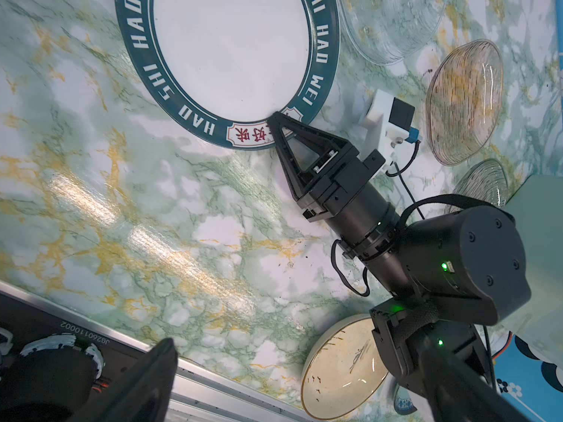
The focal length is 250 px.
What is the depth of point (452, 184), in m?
0.408
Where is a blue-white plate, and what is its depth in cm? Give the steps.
Position in the image: (235, 61)
Opposite edges: (138, 74), (334, 74)
Size in pixels = 334 - 138 = 196 px
Real size: about 18.1 cm
Depth = focal length * real size / size in pixels = 250 * 18.1 / 196 = 23.1 cm
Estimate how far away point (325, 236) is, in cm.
33.1
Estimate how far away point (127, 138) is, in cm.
21.2
